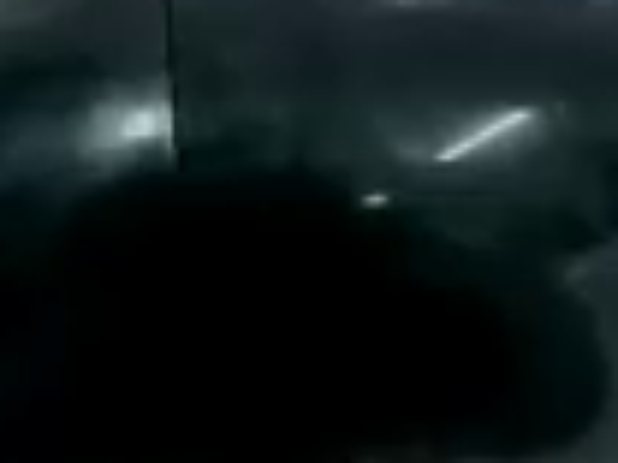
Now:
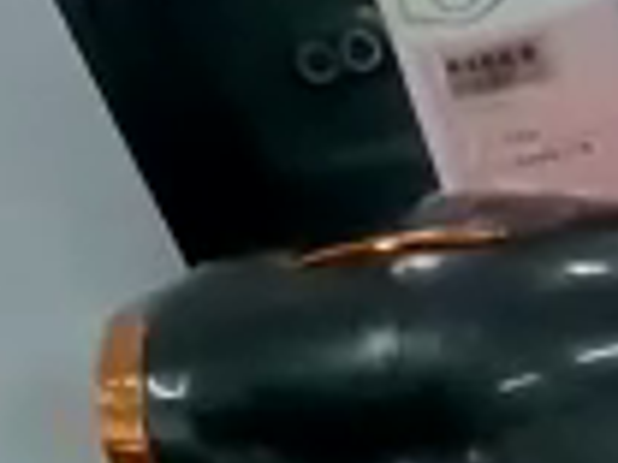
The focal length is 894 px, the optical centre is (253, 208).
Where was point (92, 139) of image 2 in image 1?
hidden
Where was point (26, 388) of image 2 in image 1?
out of view
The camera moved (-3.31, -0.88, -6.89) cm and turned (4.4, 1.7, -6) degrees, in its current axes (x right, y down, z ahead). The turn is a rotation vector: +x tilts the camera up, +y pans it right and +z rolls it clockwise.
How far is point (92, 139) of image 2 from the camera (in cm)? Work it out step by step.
Same point in image 1: hidden, so can't triangulate
Estimated depth ≈ 45.3 cm
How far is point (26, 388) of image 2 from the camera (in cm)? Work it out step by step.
Same point in image 1: out of view, so can't triangulate
Estimated depth ≈ 40.7 cm
